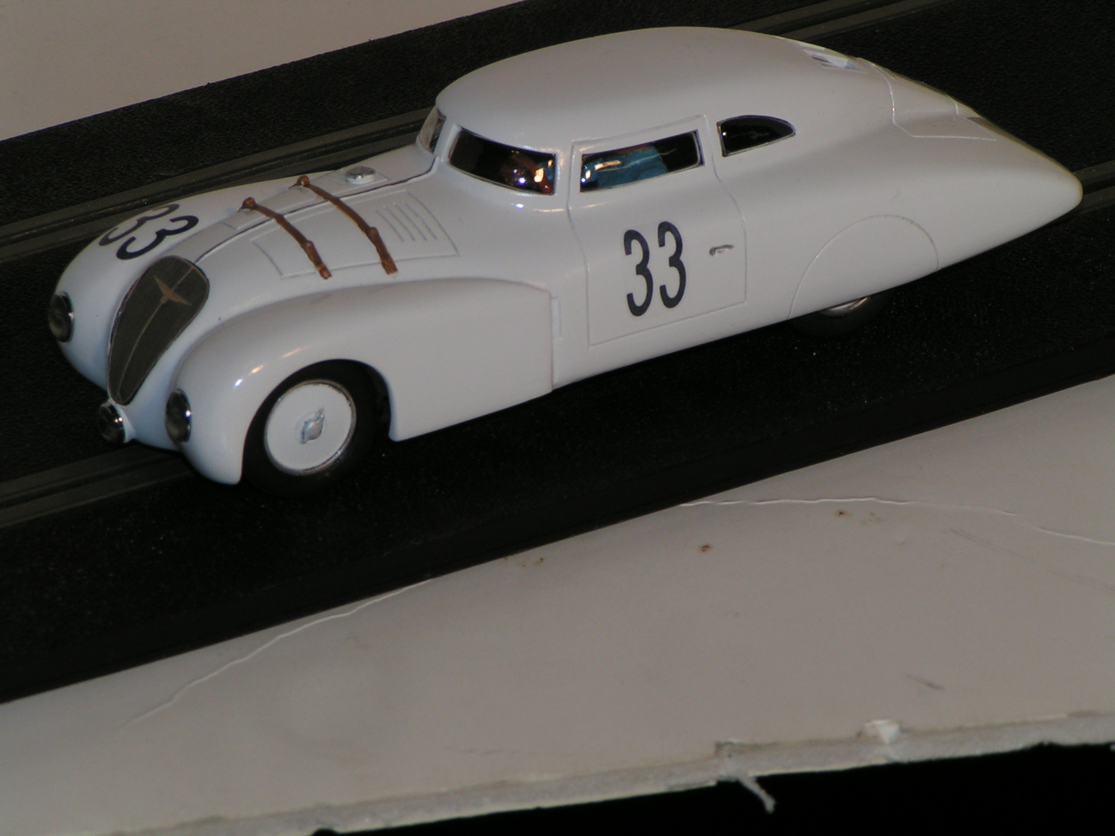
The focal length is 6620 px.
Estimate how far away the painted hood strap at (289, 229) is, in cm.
88.7
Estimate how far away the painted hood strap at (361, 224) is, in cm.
89.0
